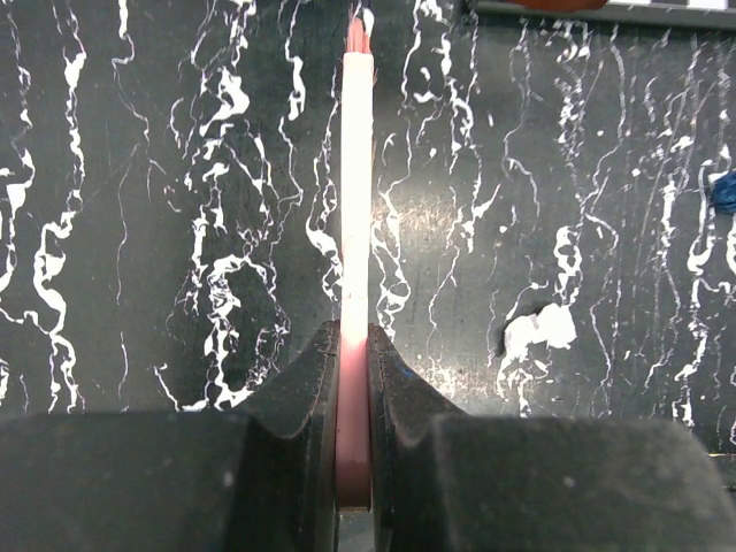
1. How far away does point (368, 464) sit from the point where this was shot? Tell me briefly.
Estimated at 11.0 cm.
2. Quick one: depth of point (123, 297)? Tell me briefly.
Looks like 36.4 cm.
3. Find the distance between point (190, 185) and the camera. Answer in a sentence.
It's 36.8 cm away.
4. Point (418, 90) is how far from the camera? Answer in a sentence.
It's about 38.5 cm away.
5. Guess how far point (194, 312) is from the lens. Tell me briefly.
Around 37.0 cm.
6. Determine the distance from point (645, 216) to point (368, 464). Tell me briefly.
roughly 40.7 cm
